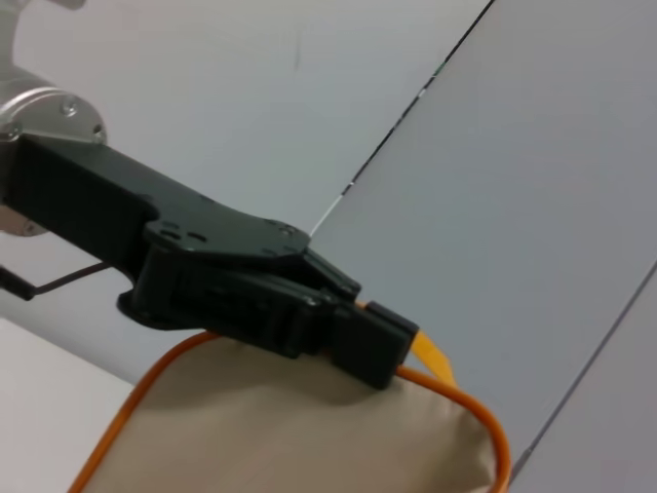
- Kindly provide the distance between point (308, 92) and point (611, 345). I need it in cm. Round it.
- 44 cm
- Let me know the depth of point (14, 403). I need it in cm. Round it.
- 50 cm
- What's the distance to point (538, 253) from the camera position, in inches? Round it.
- 23 in
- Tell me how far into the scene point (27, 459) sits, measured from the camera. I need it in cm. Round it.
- 44 cm
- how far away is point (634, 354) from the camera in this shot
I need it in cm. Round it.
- 50 cm
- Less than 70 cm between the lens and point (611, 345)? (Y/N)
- Y
